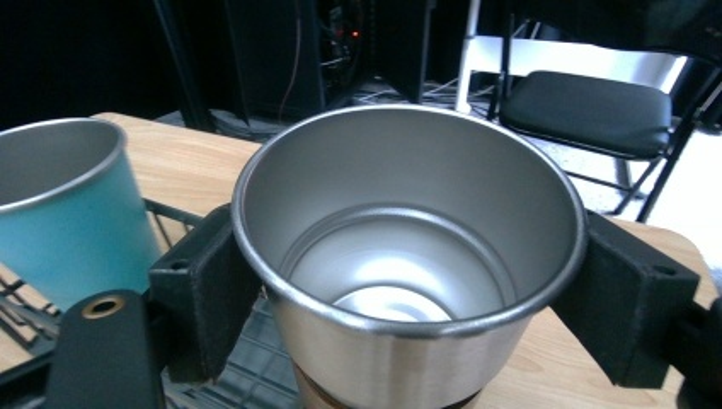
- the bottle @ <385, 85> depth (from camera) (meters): not found
- depth at the spot at <259, 121> (meters): 1.670
- the spot at <411, 62> range from camera (meters): 1.615
